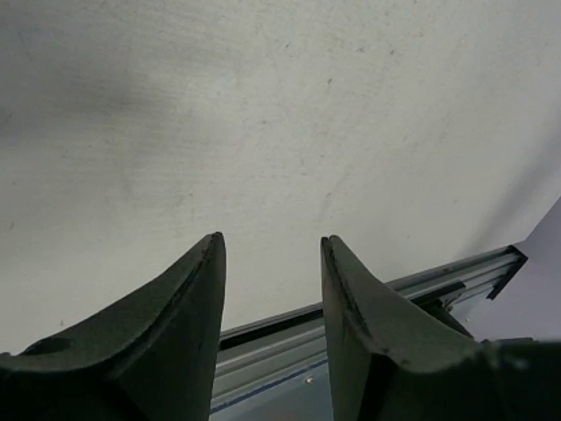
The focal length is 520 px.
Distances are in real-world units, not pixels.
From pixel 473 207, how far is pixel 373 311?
43.7 centimetres

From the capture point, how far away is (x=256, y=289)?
1.043 feet

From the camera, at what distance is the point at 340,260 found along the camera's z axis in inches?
4.69

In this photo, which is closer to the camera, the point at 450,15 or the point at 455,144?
the point at 450,15

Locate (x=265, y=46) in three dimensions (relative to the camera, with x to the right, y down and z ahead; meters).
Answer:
(-0.006, -0.062, 0.194)

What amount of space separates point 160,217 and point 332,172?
0.105 meters

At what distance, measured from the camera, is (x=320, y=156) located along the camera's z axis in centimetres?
26.7

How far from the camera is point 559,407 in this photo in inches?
1.22

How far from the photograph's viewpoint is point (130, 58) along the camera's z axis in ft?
0.530

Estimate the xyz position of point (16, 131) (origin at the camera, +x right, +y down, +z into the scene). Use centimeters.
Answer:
(-7.8, -2.3, 15.4)

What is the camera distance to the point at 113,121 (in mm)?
173

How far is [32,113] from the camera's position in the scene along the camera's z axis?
15.4 cm

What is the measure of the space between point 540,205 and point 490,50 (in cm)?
44.3

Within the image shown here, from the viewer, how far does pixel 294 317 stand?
0.388 meters

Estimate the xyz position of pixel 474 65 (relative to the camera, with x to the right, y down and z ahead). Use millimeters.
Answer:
(118, -88, 308)

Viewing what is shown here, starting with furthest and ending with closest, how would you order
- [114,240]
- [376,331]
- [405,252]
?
[405,252] → [114,240] → [376,331]

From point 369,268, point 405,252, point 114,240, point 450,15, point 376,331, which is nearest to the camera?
point 376,331

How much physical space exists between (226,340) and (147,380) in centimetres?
28.7

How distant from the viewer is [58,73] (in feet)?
0.494

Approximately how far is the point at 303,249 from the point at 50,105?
0.641ft

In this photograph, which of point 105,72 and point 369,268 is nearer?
point 105,72

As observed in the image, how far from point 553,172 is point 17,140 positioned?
24.03 inches

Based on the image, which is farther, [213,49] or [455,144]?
[455,144]
